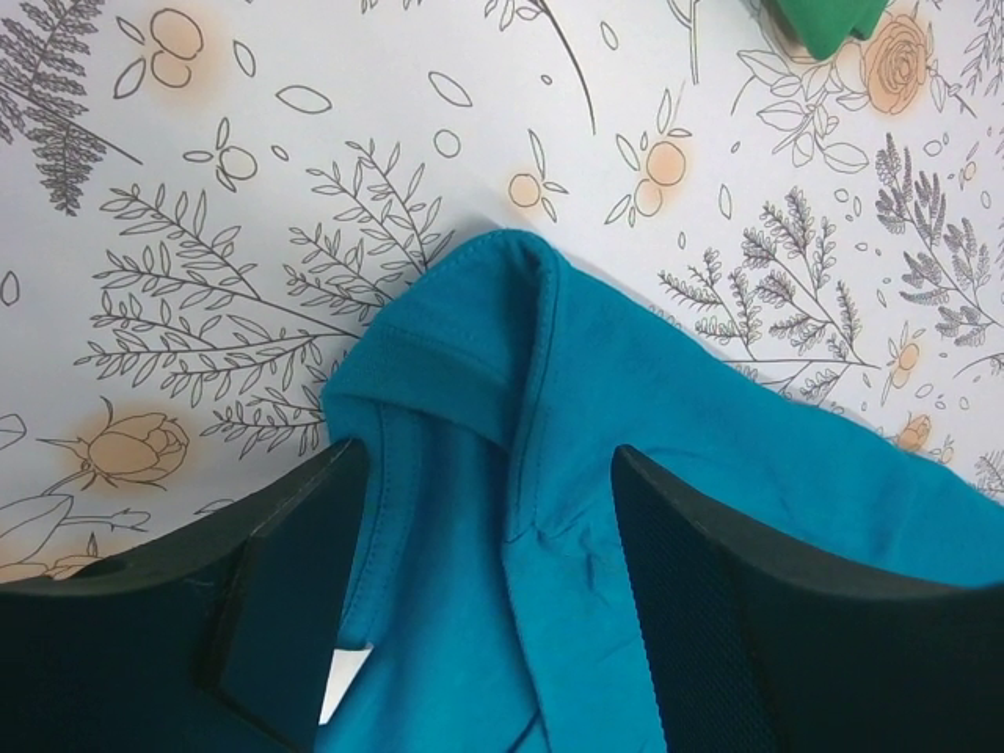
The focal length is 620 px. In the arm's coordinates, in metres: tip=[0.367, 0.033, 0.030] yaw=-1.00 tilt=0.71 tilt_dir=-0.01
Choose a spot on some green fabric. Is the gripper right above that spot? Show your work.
Green fabric: at (824, 27)
Where the gripper would land: (471, 444)
Gap right in the image: about 0.095 m
Gap up in the image: about 0.103 m
Image right, in the arm's axes = (cos(yaw), sin(yaw)) = (cos(-1.00), sin(-1.00)) = (0.540, -0.841)
Image up, in the arm's axes = (-sin(yaw), cos(yaw)) = (0.841, 0.540)
Move = gap right * image right + gap up * image up = 0.095 * (0.540, -0.841) + 0.103 * (0.841, 0.540) = (0.138, -0.024) m
Goal = tip + move = (0.367, 0.033) + (0.138, -0.024) = (0.505, 0.009) m
Length of the move = sqrt(0.138^2 + (-0.024)^2) = 0.140 m
Lined up (within 0.02 m)? 0.140 >= 0.02, so no
